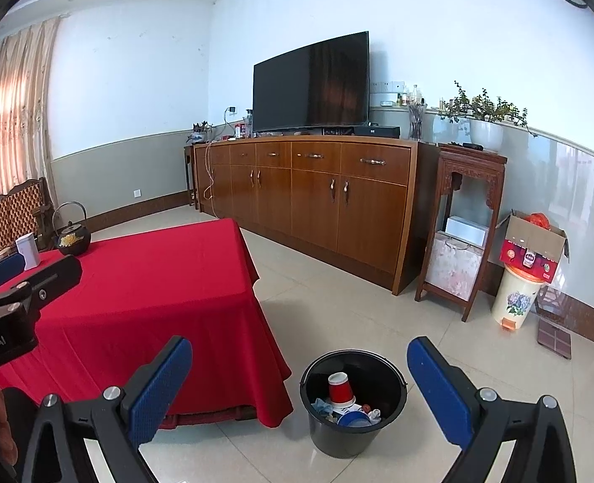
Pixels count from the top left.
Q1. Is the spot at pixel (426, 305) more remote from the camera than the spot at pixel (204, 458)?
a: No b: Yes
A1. b

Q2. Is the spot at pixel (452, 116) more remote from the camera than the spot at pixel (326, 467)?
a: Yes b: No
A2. a

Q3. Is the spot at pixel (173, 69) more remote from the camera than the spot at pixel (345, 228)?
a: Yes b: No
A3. a

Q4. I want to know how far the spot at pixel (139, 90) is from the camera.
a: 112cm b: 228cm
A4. b

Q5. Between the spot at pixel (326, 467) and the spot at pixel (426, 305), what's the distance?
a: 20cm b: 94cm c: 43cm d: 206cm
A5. b

